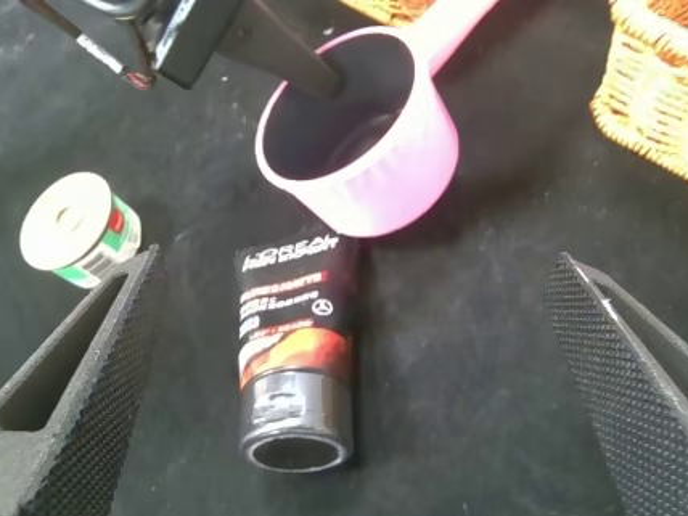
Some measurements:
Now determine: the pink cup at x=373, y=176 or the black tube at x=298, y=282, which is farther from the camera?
black tube

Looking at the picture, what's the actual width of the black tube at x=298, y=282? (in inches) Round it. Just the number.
2

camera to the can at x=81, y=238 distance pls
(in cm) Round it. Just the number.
31

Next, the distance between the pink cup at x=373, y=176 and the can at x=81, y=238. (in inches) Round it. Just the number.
7

